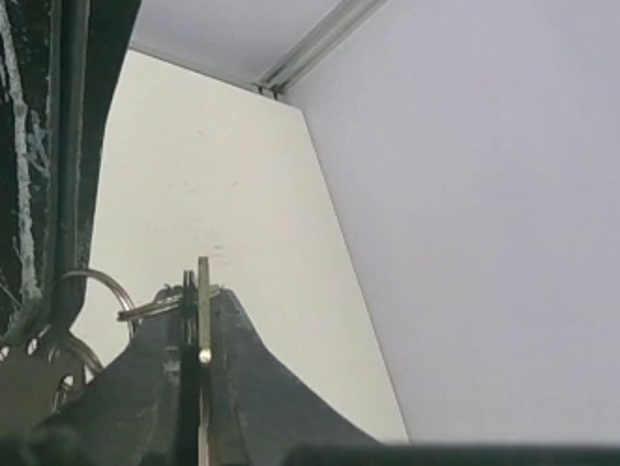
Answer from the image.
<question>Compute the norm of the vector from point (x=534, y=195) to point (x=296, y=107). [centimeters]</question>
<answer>40cm</answer>
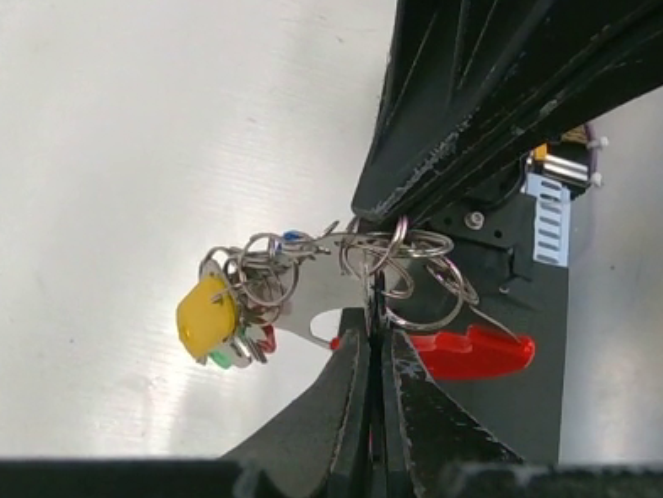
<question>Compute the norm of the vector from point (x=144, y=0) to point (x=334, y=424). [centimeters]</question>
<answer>47cm</answer>
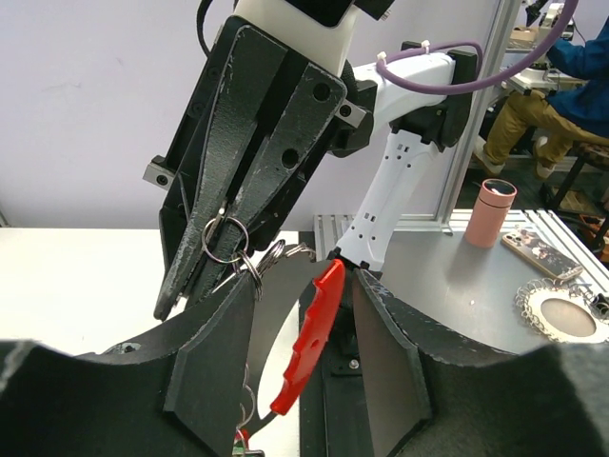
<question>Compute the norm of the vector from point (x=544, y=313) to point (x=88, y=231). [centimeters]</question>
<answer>91cm</answer>
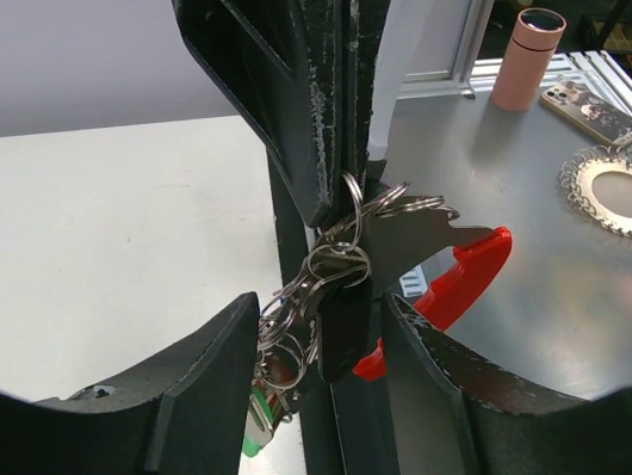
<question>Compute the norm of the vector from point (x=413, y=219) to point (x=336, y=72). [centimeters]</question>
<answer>5cm</answer>
